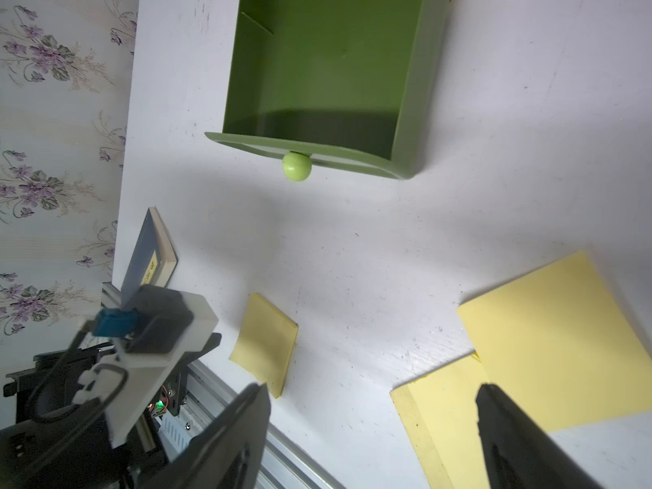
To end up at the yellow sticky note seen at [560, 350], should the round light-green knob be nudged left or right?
Right
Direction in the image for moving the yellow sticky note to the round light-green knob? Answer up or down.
Up
